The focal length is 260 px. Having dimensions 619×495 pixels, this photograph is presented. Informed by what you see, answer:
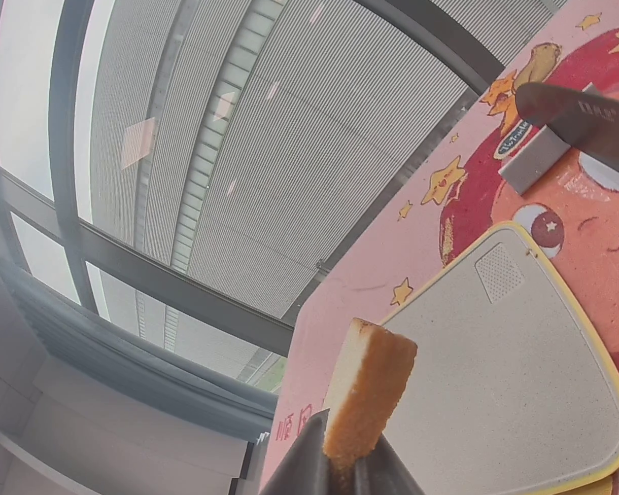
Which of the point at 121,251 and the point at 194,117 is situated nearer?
the point at 194,117

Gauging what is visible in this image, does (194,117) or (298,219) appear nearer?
(194,117)

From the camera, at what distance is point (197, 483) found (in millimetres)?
2241

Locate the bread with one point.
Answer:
(366, 388)

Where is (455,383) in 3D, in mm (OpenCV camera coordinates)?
(100, 93, 149)

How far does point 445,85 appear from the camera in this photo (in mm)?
655

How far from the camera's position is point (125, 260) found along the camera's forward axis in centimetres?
126.0

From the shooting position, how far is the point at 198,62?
72.9cm

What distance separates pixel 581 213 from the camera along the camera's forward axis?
4.72 inches

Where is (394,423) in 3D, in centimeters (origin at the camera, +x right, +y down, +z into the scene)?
(6.7, 14.2, 17.7)

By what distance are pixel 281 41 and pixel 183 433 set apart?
3.552 m

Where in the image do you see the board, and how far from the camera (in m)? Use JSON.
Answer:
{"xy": [518, 369], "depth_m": 0.112}

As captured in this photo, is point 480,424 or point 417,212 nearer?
point 480,424

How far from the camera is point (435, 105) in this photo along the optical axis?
69.6 cm

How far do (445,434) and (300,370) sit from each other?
343mm

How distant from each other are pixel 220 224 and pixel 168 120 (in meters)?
0.454

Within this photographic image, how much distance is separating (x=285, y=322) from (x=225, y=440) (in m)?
2.369

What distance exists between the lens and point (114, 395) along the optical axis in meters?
2.405

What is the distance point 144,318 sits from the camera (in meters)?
1.630
